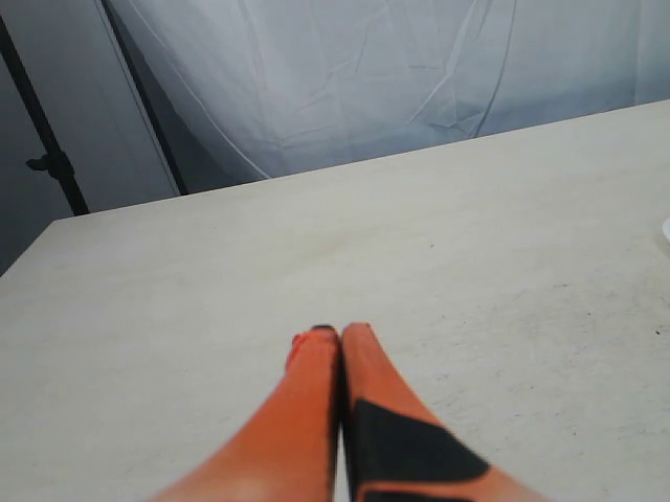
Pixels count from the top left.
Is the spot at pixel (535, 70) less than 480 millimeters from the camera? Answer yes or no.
No.
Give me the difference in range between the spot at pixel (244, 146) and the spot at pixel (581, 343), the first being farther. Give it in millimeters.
435 millimeters.
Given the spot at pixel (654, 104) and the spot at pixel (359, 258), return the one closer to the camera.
The spot at pixel (359, 258).
